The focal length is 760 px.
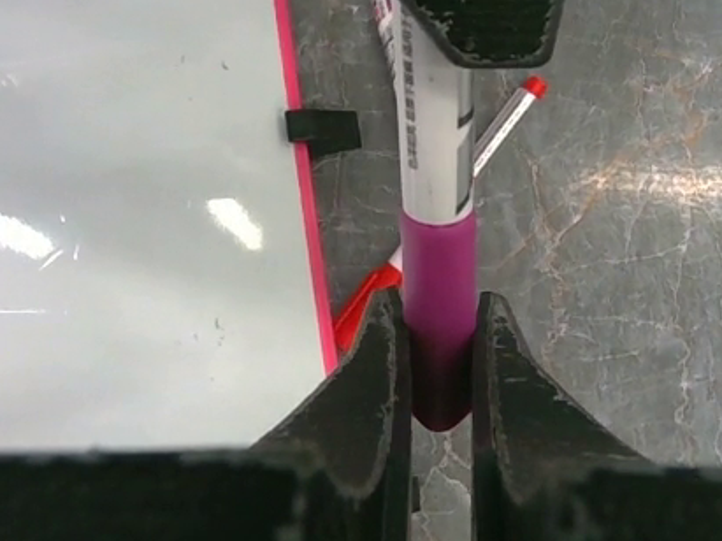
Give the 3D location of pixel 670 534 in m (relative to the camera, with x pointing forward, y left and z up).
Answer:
(0.032, -0.013, -0.011)

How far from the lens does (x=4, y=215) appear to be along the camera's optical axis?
0.257 m

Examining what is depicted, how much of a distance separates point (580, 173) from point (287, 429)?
25.4 cm

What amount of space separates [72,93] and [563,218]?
193mm

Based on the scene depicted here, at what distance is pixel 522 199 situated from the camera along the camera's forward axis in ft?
1.044

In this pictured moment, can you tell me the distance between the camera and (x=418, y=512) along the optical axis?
0.064 meters

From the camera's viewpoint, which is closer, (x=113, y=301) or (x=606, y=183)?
(x=113, y=301)

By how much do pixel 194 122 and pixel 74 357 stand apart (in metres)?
0.095

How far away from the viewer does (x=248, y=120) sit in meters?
0.307

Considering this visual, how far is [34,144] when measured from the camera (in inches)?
10.40

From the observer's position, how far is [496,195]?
321mm

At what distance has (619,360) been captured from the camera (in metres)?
0.306

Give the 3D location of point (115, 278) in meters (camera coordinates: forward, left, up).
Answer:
(0.272, 0.082, -0.002)

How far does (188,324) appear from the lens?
0.929ft

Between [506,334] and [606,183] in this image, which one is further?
[606,183]

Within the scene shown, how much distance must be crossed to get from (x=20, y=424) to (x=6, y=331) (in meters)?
0.029

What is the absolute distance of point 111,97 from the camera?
28.0 centimetres

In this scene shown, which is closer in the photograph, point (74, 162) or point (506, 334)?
point (506, 334)

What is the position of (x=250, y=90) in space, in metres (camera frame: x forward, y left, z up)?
(0.309, 0.044, 0.073)

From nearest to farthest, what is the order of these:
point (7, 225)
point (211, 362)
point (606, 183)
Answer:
point (7, 225) < point (211, 362) < point (606, 183)

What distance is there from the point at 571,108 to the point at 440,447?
26.5cm

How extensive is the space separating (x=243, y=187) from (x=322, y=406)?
8.56 inches

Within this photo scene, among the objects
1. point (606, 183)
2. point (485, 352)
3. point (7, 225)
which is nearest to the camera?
point (485, 352)
